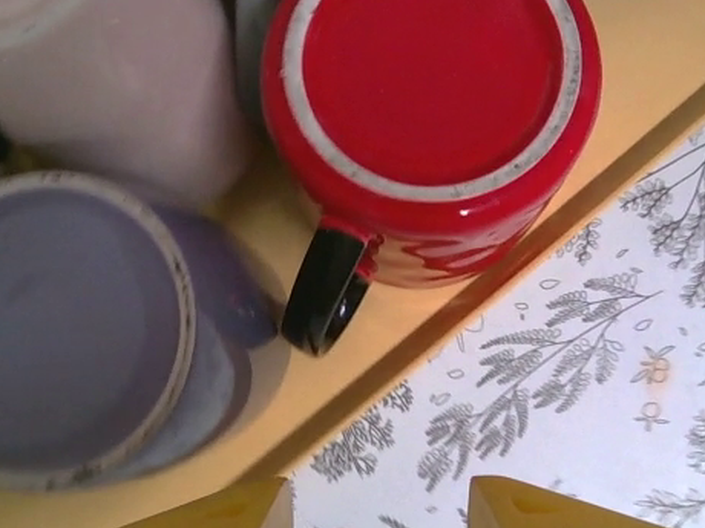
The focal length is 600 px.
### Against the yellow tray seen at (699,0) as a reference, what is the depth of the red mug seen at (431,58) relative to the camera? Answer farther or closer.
Closer.

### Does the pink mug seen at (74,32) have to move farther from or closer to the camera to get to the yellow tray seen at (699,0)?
Farther.

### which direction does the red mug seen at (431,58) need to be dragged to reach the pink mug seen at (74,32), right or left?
Left.

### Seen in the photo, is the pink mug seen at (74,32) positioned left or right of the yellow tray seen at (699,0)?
Left.

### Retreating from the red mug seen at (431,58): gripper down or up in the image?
Down.

